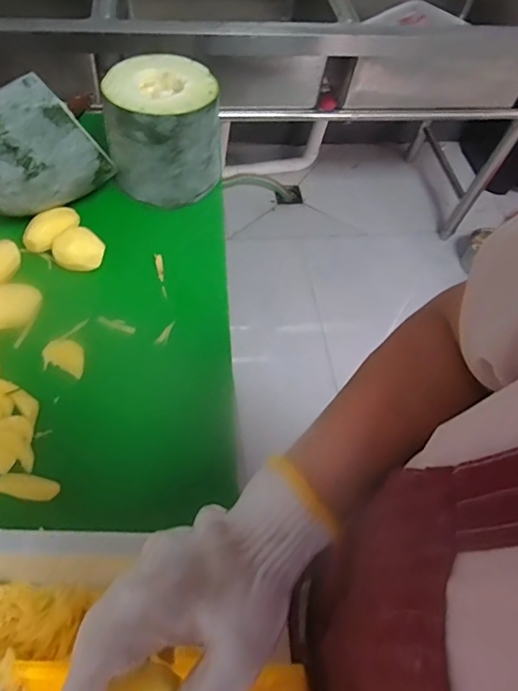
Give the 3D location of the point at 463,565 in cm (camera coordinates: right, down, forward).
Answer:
(7.6, 8.0, 21.9)

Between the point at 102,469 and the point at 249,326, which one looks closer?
the point at 102,469

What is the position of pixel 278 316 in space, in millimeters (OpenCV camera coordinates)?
(67, -126, 1919)

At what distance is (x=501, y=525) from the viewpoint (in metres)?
0.209

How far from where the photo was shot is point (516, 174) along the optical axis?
2.092 m

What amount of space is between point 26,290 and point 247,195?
1450 millimetres

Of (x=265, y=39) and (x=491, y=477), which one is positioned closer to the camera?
(x=491, y=477)

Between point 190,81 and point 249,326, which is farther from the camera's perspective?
point 249,326

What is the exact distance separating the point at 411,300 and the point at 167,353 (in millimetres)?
1567

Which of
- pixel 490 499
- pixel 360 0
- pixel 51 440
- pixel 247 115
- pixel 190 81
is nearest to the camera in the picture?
pixel 490 499

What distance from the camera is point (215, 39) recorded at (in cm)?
101.8

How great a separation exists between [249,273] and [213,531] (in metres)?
1.597

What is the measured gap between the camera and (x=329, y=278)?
6.296 ft

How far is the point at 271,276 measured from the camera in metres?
1.880

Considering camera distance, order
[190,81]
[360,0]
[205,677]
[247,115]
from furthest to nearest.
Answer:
[360,0]
[247,115]
[190,81]
[205,677]

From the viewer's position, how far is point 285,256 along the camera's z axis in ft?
6.129

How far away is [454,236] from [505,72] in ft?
2.480

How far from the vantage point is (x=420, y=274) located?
1978 millimetres

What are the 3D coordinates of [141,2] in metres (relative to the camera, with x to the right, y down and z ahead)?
(-0.355, -1.036, 1.339)

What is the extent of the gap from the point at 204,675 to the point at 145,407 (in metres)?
0.315

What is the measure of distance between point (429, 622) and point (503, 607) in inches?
1.26

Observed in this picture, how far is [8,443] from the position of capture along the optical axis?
1.611ft

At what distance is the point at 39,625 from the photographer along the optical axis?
0.430 metres
